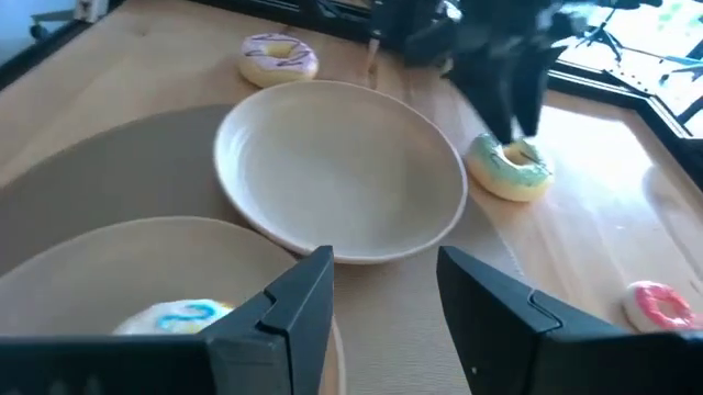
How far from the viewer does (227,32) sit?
1.386 ft

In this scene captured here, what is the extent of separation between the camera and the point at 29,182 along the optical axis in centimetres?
23.6

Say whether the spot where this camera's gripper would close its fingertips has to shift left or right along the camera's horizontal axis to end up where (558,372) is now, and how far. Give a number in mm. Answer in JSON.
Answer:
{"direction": "right", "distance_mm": 20}

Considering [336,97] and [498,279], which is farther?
[336,97]

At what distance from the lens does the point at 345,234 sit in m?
0.257

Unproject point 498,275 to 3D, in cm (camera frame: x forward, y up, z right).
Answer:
(8.2, -1.8, 3.3)

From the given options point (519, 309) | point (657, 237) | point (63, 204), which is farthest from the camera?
point (657, 237)

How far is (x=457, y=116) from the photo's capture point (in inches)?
16.11

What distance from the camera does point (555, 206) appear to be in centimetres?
34.1

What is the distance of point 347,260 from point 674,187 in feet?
1.399

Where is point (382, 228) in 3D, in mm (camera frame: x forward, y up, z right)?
(267, -22, 19)

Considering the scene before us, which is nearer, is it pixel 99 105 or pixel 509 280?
pixel 509 280

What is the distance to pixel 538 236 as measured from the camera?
30.9cm

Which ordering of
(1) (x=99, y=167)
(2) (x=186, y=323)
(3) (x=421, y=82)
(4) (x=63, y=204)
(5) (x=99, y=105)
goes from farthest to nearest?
1. (3) (x=421, y=82)
2. (5) (x=99, y=105)
3. (1) (x=99, y=167)
4. (4) (x=63, y=204)
5. (2) (x=186, y=323)

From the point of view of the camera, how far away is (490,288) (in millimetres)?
76

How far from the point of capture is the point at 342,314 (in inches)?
8.79

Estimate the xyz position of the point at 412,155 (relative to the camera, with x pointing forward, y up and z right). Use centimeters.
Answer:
(31.9, 4.0, 4.9)

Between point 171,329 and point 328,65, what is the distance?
0.344 m

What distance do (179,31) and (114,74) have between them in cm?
10.8

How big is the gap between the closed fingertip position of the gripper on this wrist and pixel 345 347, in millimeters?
124

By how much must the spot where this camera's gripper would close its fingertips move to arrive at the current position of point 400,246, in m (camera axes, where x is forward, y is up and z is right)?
(0.135, -0.013, 0.019)

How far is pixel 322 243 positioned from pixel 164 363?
0.699 ft

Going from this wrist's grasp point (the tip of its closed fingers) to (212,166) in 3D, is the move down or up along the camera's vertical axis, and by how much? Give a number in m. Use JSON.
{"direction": "up", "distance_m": 0.045}

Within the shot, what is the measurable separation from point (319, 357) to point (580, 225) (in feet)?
1.084

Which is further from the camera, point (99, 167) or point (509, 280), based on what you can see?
point (99, 167)

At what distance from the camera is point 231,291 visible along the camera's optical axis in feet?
0.694

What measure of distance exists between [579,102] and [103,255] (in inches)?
22.75
